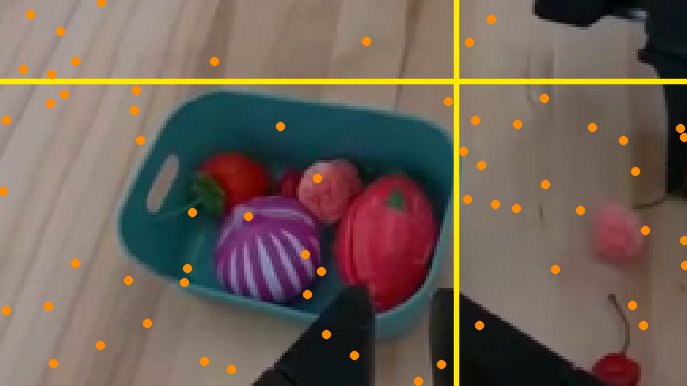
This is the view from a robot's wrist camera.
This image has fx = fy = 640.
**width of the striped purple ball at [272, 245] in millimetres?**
53 mm

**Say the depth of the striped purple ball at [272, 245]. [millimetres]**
306 mm

